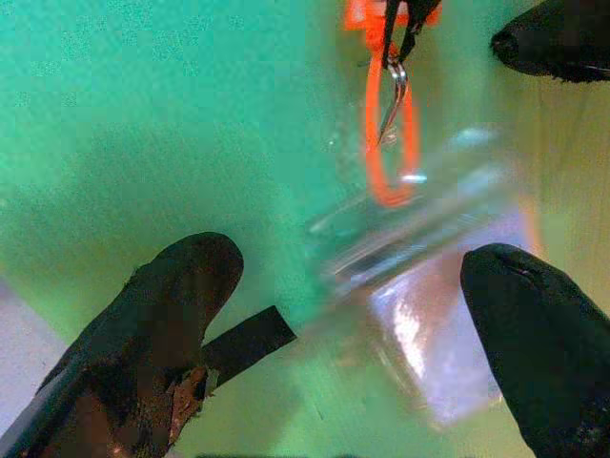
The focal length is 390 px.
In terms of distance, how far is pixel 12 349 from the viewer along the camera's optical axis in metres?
0.098

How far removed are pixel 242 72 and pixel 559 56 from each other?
3.46 inches

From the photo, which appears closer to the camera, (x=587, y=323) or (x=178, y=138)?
(x=587, y=323)

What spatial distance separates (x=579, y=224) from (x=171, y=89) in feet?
0.522

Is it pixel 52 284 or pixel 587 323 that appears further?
pixel 52 284

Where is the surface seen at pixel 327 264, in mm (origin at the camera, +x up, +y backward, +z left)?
(-11, -119, -6)

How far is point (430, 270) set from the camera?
123 mm

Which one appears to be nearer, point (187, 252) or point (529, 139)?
point (187, 252)

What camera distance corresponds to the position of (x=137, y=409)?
2.42 inches

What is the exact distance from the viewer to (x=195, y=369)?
8.0 centimetres

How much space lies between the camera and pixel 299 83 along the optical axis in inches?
3.90

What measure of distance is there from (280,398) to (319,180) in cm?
7.7

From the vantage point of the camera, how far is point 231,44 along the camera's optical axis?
92 millimetres

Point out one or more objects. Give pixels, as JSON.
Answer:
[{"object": "small metal hook", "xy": [396, 94]}]

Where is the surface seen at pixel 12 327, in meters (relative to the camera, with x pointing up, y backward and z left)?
(-0.025, -0.096, 0.074)

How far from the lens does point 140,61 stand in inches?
3.45

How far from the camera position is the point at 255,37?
0.305 ft
